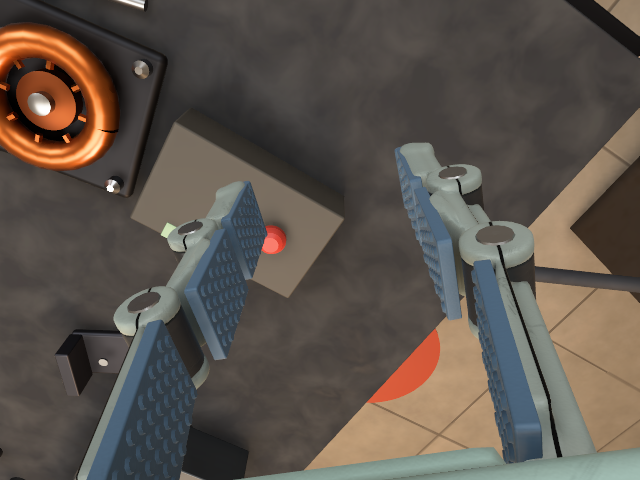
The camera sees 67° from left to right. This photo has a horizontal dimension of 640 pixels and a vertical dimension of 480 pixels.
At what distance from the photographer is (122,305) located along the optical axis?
0.12m

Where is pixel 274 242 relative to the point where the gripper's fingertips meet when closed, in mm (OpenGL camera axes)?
(-41, -10, -245)

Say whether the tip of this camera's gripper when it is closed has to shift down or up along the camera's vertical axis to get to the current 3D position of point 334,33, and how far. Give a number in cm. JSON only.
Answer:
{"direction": "up", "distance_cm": 15.9}

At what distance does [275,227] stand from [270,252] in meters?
0.02

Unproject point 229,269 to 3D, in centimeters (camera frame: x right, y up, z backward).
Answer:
(-2.7, -0.9, -14.6)

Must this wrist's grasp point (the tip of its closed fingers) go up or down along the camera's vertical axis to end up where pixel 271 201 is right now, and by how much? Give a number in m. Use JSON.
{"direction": "up", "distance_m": 0.024}

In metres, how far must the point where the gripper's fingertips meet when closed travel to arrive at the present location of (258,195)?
0.25

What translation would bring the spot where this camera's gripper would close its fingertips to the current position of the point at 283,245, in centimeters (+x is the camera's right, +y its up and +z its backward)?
(-3.4, -1.3, -25.2)

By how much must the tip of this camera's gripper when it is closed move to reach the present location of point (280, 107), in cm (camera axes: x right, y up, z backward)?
(-3.7, 10.7, -25.4)

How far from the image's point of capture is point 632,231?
1.08 meters

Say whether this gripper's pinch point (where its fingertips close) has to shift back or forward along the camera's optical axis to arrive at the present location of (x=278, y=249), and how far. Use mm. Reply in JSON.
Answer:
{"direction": "forward", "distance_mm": 250}

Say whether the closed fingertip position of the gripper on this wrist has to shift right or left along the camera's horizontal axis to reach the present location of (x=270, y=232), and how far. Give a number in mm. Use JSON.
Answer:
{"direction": "left", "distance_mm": 45}

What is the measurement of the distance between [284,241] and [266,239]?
0.02 metres

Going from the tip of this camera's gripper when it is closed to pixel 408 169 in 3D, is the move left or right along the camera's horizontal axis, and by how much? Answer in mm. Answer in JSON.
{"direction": "right", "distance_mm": 26}

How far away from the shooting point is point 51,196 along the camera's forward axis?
0.47 m

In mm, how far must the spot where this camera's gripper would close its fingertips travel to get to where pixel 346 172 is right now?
287

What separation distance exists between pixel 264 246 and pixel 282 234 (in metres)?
0.02

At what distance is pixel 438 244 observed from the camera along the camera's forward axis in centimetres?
11.5

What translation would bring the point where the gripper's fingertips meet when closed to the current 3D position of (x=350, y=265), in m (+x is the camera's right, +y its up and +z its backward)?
(0.029, -0.034, -0.329)

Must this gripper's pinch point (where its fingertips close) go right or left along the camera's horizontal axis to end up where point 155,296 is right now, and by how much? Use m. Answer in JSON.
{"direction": "left", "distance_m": 0.043}
